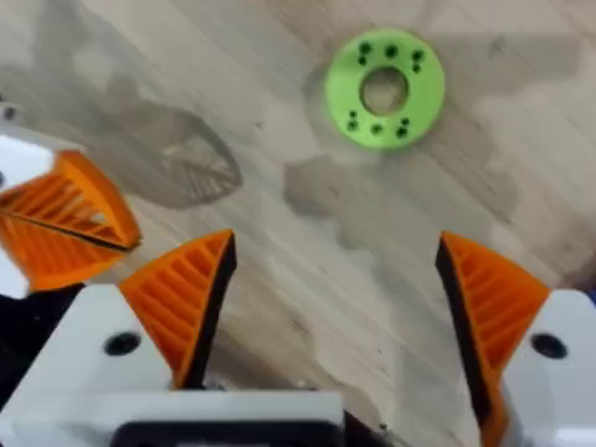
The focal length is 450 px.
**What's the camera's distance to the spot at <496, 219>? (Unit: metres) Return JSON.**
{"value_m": 0.373}

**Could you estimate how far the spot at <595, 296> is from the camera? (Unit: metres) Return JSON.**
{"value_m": 0.349}

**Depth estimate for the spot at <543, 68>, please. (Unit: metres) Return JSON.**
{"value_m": 0.327}

